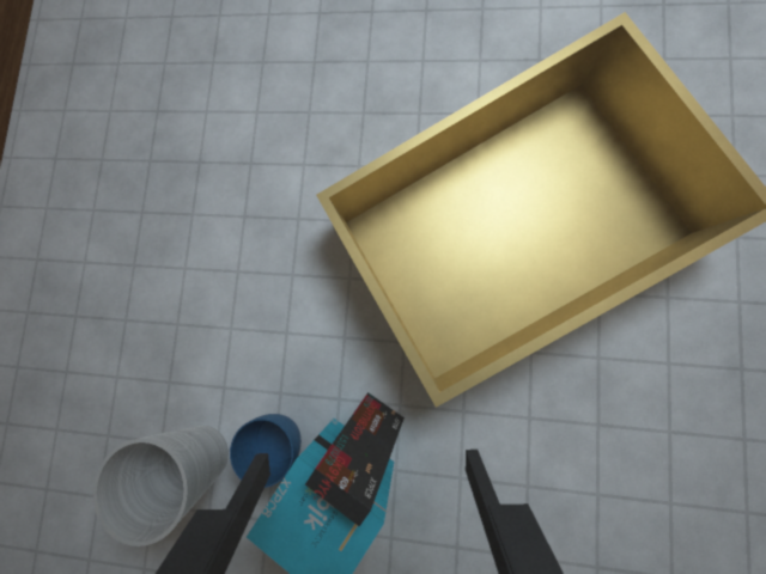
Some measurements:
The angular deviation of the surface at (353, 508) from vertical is 76 deg.
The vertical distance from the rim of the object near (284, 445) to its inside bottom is 0.04 metres.
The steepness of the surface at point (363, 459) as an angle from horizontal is 76 deg.
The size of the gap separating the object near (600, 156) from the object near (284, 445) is 0.12 metres.
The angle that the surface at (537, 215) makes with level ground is 0 deg.
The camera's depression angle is 81 deg.
